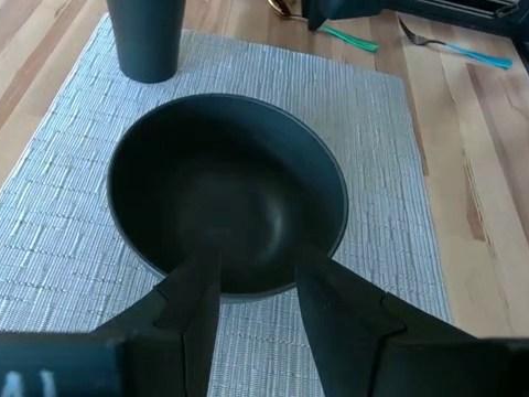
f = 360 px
Q: which direction should the robot hand go, and how much, to face the black cup at (146, 20) straight on
a: left 86 mm, down 98 mm b: left 86 mm, up 98 mm c: right 86 mm, down 98 mm d: right 86 mm, up 98 mm
A: b
Q: Ignoring left-right and up-down, how far ahead of the fingers along the gripper's pointing direction is the black cup at (146, 20)?
a: 76 mm b: 242 mm c: 135 mm d: 42 mm
A: b
Q: Distance of the black bowl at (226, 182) from the lens?
a: 296 mm b: 444 mm
A: a
Q: How big is the sideways gap from the hand to the black bowl, and which way? I need it in millimetres.
A: Left 16 mm.
